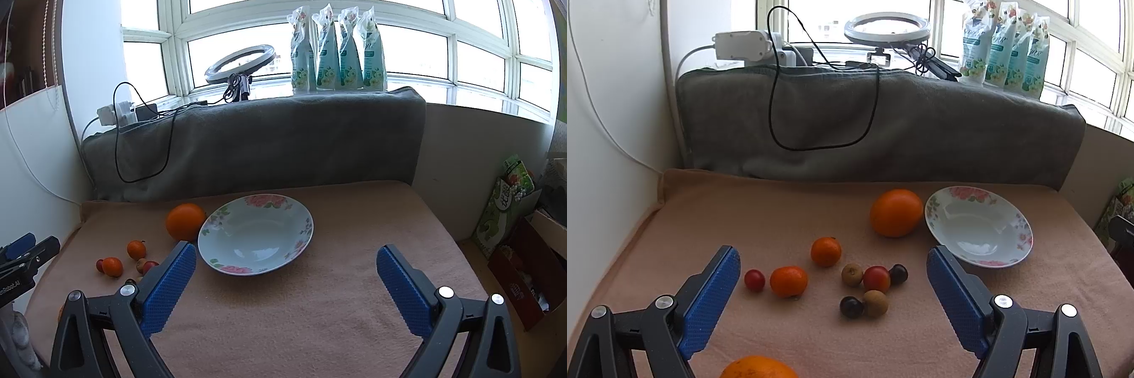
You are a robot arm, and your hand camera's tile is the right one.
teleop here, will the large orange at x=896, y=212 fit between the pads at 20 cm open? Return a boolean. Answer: true
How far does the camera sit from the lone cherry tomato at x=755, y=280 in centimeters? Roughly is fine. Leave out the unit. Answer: 26
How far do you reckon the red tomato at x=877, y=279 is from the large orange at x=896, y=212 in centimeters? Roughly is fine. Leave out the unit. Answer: 10
